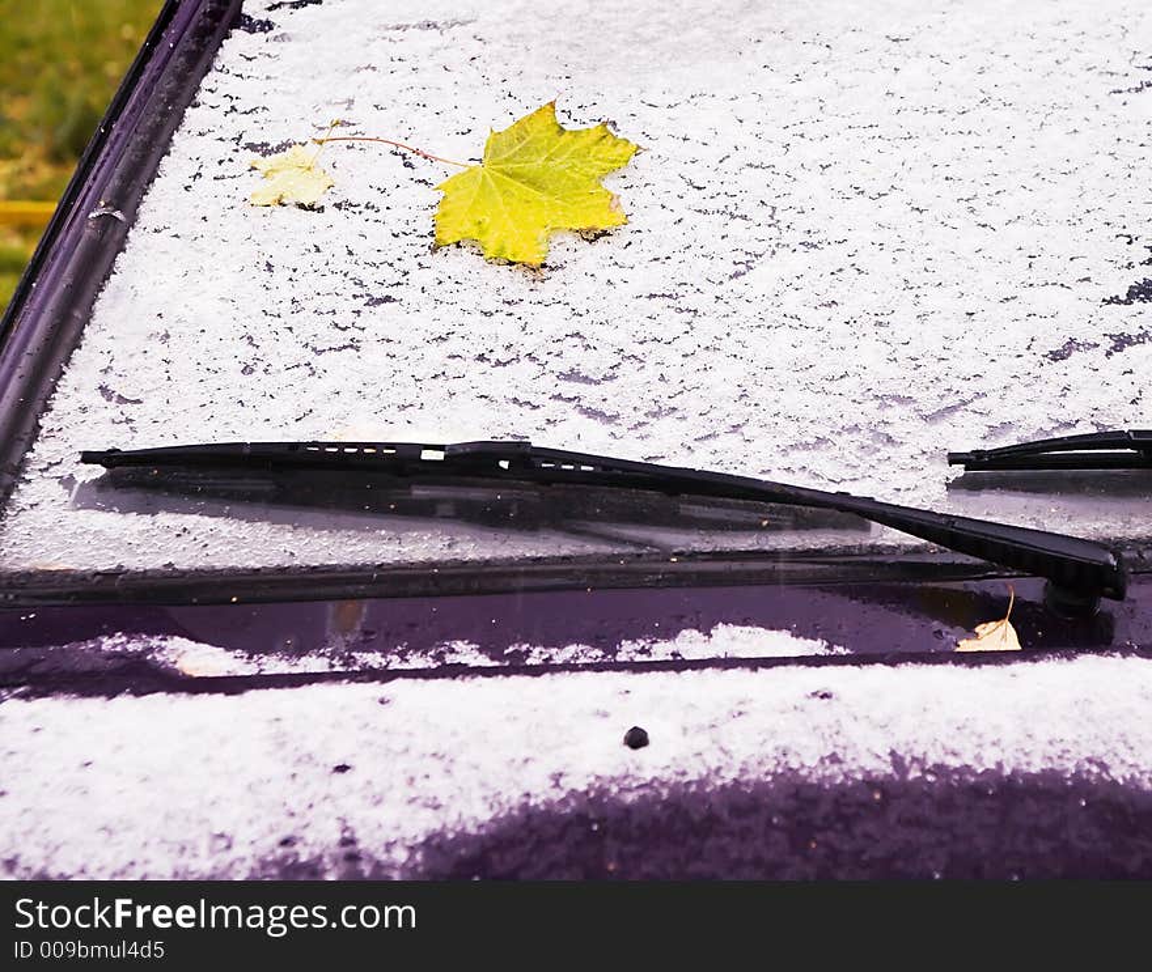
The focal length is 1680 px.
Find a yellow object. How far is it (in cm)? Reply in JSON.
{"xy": [533, 189], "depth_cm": 109.5}
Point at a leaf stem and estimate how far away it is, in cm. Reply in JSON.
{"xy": [394, 145], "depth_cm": 112.9}
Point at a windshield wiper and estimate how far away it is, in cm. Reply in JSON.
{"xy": [608, 472], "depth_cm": 90.1}
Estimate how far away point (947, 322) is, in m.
0.986
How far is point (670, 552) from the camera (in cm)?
89.3
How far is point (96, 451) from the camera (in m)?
0.948
